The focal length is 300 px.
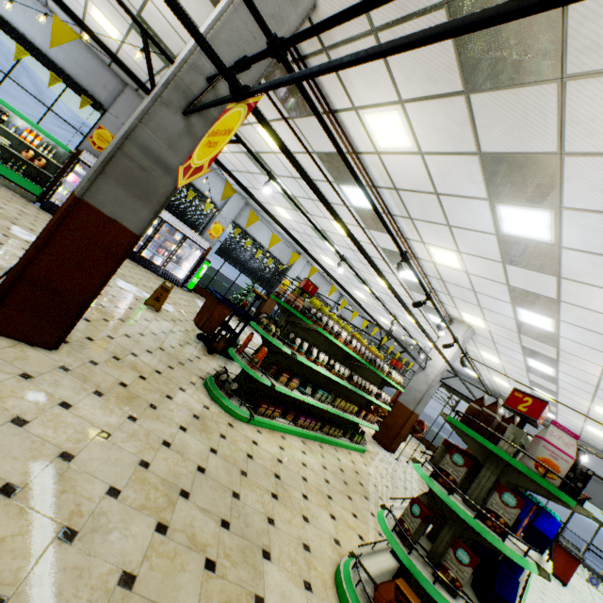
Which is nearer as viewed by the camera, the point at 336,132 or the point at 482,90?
the point at 482,90

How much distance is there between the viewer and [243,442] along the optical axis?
4.19 meters

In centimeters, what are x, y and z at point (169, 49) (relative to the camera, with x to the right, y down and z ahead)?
(-289, -551, 659)

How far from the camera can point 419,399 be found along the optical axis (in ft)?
32.6

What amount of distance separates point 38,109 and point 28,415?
84.1 meters

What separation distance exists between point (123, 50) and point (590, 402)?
1707cm

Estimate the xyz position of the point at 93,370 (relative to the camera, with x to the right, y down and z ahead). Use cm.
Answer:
(-238, 79, 345)

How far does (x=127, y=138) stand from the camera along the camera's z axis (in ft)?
9.95

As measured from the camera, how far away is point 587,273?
4684 mm

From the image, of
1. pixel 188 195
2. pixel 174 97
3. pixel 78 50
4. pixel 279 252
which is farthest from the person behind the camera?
pixel 279 252

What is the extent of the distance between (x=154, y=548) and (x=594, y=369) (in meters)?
9.72

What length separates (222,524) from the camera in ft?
8.61

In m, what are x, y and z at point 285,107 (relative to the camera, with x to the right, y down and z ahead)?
(-0.32, -3.73, 5.81)

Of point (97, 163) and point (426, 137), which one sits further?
point (426, 137)

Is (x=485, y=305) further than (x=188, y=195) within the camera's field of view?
No

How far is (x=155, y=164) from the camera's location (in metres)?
3.21

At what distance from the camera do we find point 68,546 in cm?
173

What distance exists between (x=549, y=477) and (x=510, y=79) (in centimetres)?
369

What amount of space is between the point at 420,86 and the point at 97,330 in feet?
17.9

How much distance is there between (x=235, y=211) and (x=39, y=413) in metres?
12.7

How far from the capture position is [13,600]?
1.40 metres

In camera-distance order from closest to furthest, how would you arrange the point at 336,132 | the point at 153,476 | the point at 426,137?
the point at 153,476
the point at 426,137
the point at 336,132

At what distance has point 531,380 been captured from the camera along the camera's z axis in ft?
36.6
